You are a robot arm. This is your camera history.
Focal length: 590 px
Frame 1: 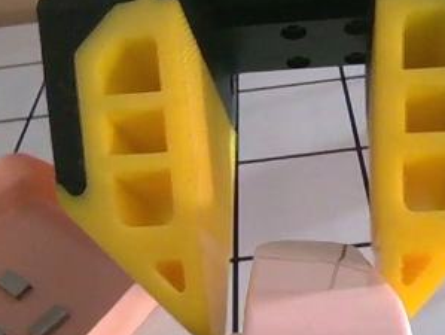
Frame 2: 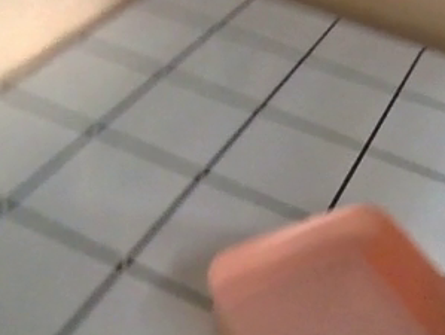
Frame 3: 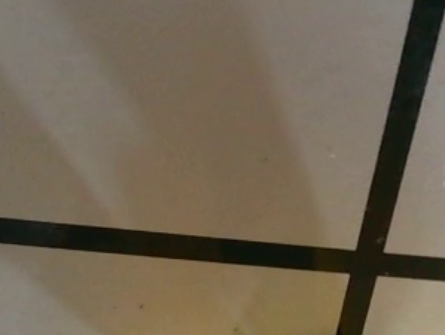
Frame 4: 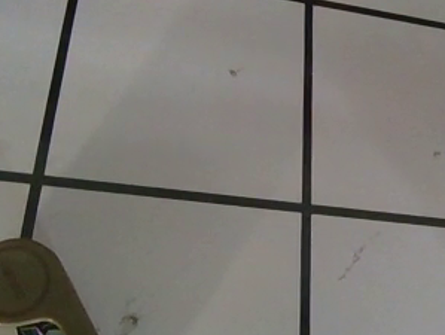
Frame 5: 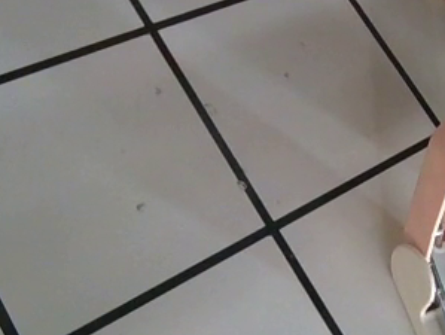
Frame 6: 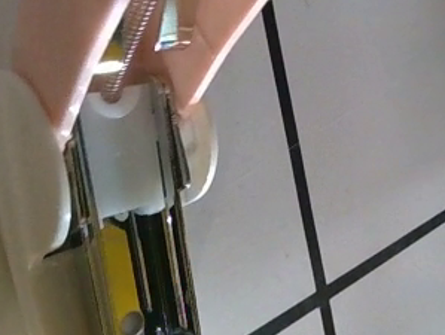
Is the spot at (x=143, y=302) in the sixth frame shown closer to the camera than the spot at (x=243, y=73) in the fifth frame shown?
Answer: Yes.
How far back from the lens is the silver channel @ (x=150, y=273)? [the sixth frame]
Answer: 9 cm.
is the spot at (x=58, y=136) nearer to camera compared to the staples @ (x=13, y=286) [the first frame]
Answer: Yes.
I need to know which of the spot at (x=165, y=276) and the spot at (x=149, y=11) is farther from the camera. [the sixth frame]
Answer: The spot at (x=165, y=276).
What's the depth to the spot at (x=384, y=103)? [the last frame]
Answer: 16 cm.
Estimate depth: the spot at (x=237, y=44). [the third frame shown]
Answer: 7 cm.
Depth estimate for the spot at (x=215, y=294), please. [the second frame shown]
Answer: 34 cm.
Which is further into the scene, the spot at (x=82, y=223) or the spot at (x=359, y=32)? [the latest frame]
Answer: The spot at (x=359, y=32).
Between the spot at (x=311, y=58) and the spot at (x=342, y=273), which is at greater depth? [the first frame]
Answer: The spot at (x=311, y=58).
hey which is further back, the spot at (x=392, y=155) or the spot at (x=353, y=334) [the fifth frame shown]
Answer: The spot at (x=392, y=155).
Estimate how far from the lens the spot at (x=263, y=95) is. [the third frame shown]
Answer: 7 cm.
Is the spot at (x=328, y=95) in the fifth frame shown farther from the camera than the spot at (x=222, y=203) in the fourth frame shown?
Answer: Yes.
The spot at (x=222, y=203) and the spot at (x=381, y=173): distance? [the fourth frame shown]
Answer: 7 cm.
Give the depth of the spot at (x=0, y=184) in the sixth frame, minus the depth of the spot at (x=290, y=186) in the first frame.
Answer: -36 cm.
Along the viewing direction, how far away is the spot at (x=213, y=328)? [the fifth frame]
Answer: 21 cm.
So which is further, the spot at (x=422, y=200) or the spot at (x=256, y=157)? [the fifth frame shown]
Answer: The spot at (x=256, y=157).
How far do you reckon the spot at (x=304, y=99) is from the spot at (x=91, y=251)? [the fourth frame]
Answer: 11 cm.
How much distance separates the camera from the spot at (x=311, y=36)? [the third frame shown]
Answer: 7 cm.
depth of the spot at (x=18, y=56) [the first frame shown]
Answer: 68 cm.
